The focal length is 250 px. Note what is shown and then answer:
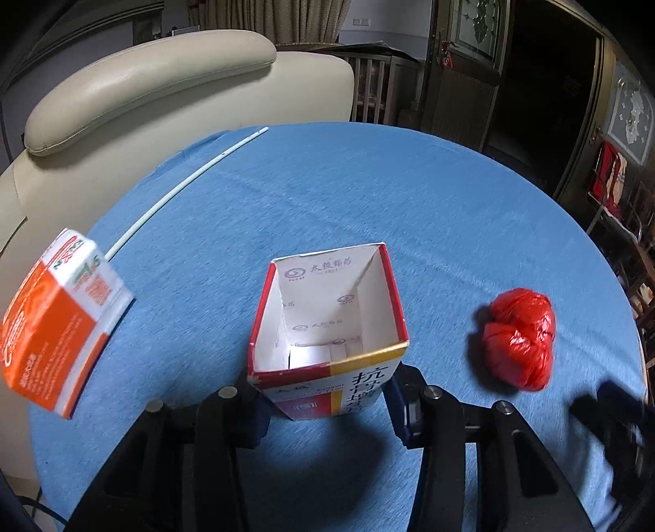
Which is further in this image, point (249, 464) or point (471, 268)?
point (471, 268)

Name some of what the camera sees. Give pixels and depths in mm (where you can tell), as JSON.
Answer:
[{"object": "open-topped carton", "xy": [328, 340], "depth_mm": 136}, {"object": "thin white rod", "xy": [184, 184], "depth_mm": 300}, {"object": "crumpled red bag", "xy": [518, 338], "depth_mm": 131}, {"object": "cream chair", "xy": [143, 90]}]

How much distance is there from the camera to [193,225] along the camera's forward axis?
244 mm

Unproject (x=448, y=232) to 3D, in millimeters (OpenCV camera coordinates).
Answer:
(132, -52, 247)

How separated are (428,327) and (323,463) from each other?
0.118m

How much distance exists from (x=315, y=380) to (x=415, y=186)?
0.990 ft

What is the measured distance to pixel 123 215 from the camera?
262 millimetres

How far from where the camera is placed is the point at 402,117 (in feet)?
5.199

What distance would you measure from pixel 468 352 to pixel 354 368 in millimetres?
130

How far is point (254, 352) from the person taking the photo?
7.6 centimetres

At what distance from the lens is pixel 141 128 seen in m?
0.253

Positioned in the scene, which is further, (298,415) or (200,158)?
(200,158)

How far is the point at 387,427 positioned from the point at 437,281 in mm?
128

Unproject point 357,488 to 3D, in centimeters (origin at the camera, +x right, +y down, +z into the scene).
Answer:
(1.7, 11.6, 10.5)

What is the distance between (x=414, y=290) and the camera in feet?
0.641

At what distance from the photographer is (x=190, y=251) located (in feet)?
0.717

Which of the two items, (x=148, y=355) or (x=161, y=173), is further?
(x=161, y=173)

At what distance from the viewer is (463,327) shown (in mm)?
174
